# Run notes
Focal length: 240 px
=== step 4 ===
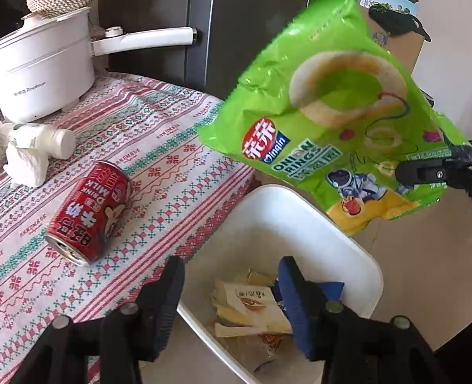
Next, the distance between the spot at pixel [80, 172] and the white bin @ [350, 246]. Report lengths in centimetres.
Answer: The distance is about 35.7 cm.
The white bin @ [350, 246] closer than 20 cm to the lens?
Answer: nope
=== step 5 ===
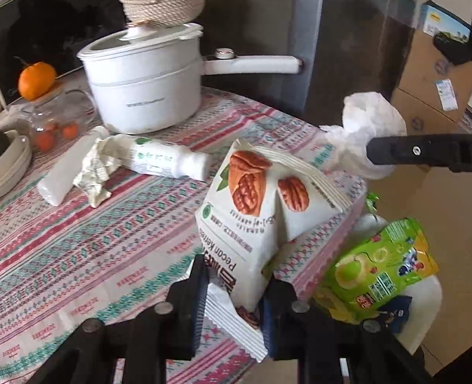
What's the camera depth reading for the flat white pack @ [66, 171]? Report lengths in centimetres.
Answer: It's 30.8 cm away.
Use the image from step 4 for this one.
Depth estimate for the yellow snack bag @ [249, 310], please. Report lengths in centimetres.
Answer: Around 29.7 cm.
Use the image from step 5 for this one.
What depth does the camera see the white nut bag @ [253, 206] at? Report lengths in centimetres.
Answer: Around 9.2 cm.
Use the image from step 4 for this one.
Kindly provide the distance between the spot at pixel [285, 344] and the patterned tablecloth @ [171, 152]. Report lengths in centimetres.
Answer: The distance is about 30.9 cm.
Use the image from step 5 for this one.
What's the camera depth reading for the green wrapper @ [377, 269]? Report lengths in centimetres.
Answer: Estimated at 33.1 cm.
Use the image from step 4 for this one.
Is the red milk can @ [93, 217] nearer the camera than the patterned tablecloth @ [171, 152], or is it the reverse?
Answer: It's the red milk can.
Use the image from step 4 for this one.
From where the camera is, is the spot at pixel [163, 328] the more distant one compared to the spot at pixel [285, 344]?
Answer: nope
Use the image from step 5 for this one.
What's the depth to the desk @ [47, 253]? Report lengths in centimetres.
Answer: Around 24.5 cm.
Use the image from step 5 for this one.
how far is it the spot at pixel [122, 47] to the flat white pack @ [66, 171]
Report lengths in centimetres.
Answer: Around 21.1 cm.
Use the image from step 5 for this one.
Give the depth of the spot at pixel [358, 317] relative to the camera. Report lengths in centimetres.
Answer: Its depth is about 34.2 cm.
